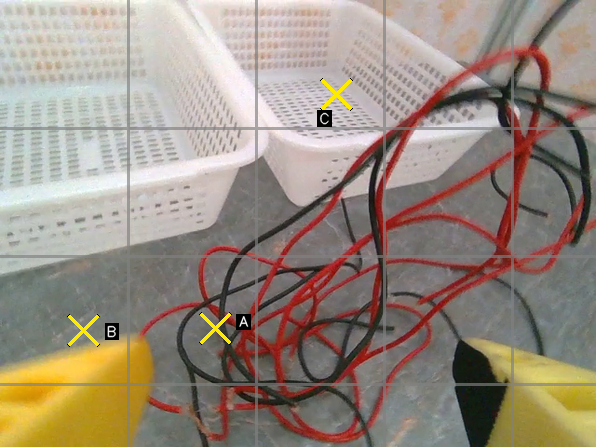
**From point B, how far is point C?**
About 44.6 centimetres.

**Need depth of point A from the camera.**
About 27.1 centimetres.

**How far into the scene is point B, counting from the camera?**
About 25.6 centimetres.

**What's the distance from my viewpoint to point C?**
About 54.3 centimetres.

